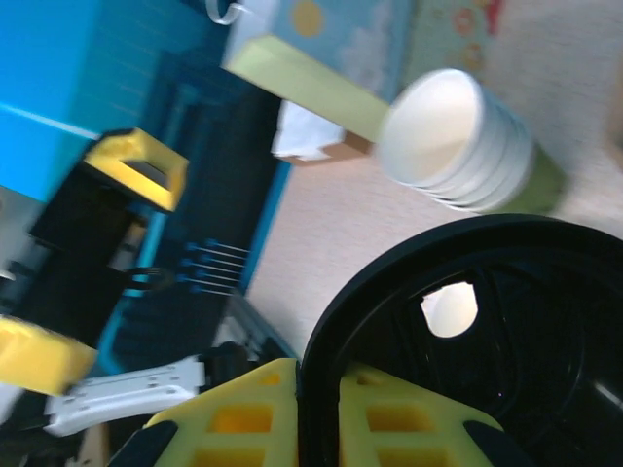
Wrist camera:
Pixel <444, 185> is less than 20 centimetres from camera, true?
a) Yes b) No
b) No

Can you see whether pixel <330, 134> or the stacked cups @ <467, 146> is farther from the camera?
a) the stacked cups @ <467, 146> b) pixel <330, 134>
b) pixel <330, 134>

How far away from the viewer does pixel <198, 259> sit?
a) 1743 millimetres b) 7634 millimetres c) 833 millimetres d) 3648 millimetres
c) 833 millimetres

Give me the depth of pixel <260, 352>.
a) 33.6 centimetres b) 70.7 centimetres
b) 70.7 centimetres

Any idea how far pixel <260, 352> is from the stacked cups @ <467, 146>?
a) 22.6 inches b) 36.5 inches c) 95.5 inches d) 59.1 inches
a) 22.6 inches

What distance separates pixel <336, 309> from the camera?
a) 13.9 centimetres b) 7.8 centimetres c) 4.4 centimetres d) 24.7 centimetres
b) 7.8 centimetres

